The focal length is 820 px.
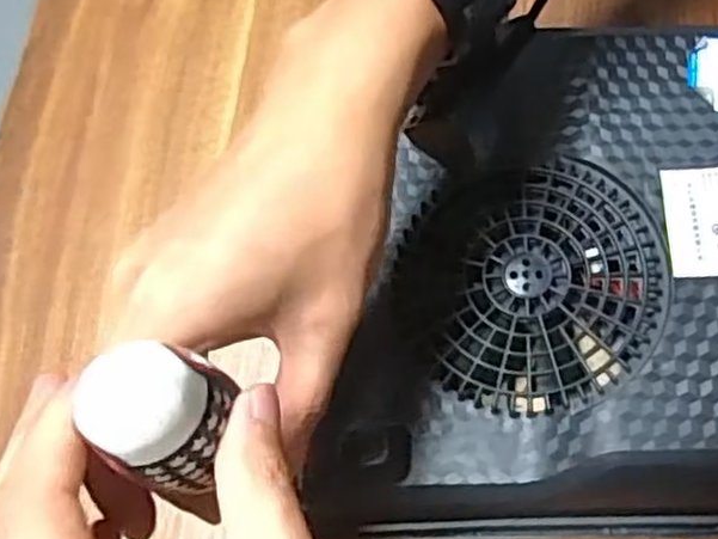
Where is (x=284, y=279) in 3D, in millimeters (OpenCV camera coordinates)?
(-21, 3, 258)

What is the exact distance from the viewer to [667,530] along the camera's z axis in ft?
1.19

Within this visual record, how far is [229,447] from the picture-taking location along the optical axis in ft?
0.75

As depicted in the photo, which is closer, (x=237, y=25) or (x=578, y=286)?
(x=578, y=286)

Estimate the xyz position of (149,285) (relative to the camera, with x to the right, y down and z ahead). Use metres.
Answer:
(-0.058, 0.004, 0.251)

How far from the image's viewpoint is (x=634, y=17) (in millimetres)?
478

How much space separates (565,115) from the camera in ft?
1.31

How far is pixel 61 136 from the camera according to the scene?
1.651ft

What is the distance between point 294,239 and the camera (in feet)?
0.85

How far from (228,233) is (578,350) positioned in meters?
0.17

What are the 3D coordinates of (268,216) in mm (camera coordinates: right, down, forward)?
(-26, -16, 257)

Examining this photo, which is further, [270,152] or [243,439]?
[270,152]

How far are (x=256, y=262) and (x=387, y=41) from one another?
85 millimetres

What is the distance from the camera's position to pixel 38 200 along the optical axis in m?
0.48

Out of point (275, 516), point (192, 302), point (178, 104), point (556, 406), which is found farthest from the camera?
point (178, 104)

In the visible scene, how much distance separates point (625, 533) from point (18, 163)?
383mm

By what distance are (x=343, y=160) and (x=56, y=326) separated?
250mm

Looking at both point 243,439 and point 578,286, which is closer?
point 243,439

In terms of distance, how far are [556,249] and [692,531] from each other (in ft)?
0.47

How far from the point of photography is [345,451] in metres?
0.36

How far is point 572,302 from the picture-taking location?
1.198 ft

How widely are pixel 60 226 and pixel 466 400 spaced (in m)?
0.24

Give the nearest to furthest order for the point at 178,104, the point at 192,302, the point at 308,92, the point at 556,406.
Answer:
1. the point at 192,302
2. the point at 308,92
3. the point at 556,406
4. the point at 178,104
